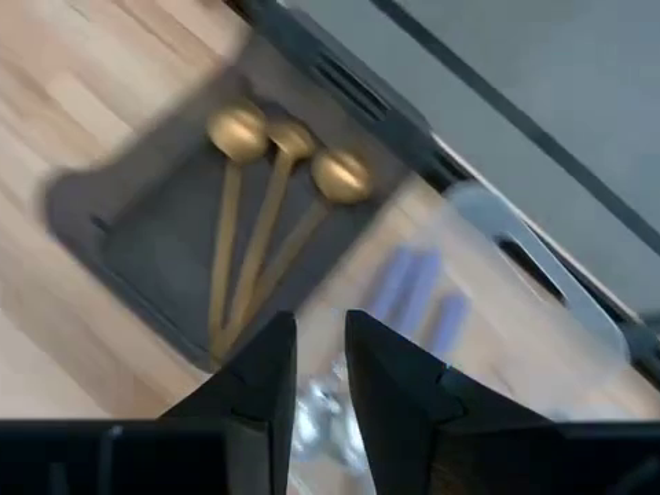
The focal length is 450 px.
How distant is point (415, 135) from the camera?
0.909 ft

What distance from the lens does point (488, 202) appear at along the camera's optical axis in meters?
0.273

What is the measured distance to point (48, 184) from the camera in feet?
0.912

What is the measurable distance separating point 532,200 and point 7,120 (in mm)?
1233

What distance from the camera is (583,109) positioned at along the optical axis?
1.403m

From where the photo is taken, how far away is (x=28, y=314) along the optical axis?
0.835ft

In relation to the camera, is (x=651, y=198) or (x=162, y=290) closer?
(x=162, y=290)

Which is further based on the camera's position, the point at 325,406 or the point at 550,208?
the point at 550,208

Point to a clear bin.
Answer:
(494,275)

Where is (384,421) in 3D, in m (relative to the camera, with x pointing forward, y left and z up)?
(0.078, -0.009, -0.030)

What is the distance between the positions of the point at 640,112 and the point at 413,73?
748 millimetres

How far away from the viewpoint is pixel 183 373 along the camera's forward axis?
0.890ft

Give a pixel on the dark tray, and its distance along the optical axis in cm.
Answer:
[145,241], 28.6 cm

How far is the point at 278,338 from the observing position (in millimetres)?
86

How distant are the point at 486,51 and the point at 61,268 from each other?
140.1 centimetres

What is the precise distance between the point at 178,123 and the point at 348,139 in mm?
128

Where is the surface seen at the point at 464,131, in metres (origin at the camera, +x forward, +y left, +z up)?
(1.254, -0.360, 0.316)

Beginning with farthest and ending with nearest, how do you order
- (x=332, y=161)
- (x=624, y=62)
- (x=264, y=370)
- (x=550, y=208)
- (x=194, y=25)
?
(x=624, y=62) → (x=550, y=208) → (x=194, y=25) → (x=332, y=161) → (x=264, y=370)

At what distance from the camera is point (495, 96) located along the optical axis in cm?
131.1
